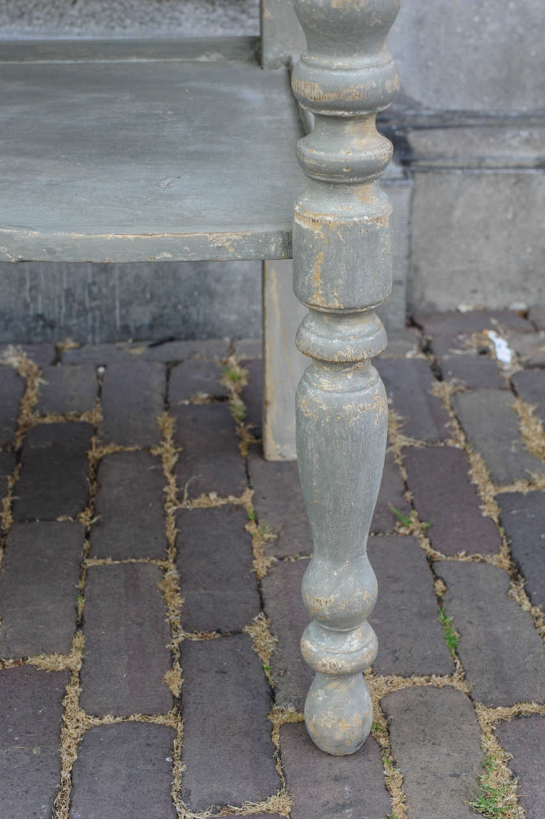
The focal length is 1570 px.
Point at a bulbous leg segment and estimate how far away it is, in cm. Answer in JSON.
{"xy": [338, 713], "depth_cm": 158.6}
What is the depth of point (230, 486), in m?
2.036
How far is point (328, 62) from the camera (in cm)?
136.2
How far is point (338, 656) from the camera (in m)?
1.560
